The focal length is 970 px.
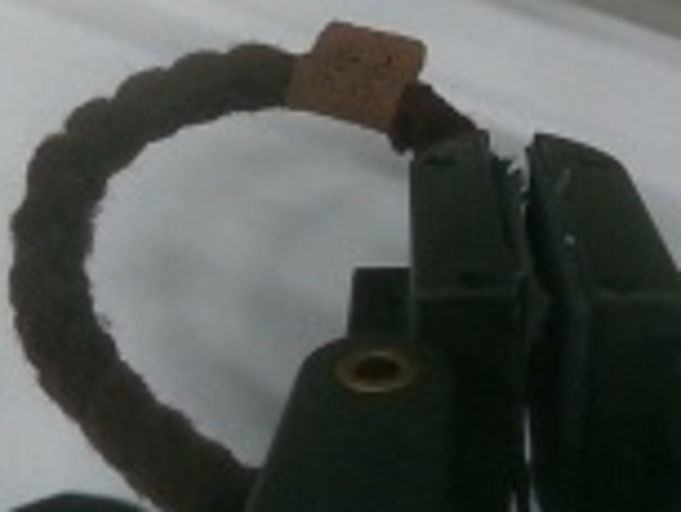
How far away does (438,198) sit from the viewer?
9.0 centimetres

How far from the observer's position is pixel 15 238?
91 mm

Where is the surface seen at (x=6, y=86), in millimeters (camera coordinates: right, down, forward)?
(-57, -29, 168)

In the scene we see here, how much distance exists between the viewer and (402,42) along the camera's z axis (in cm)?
10.5

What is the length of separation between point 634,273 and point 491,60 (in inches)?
3.75

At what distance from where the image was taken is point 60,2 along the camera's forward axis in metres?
0.175

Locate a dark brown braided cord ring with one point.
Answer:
[55,282]

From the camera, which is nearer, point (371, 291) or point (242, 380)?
point (371, 291)

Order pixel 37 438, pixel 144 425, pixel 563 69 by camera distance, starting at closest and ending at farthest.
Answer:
pixel 144 425 → pixel 37 438 → pixel 563 69

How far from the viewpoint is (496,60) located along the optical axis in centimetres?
16.6

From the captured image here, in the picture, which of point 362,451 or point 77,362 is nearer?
point 362,451

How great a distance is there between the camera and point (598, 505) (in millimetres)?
80

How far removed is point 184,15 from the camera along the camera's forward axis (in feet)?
0.566

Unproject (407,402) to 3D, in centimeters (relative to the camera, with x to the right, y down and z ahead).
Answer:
(0.5, 1.0, 6.8)

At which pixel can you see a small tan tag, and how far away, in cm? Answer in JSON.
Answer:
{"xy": [358, 64], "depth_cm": 10.2}

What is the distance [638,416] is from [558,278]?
13 millimetres

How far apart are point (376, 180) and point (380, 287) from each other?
68 mm

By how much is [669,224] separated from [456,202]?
0.076 metres

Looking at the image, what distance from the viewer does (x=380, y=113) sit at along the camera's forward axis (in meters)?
0.099
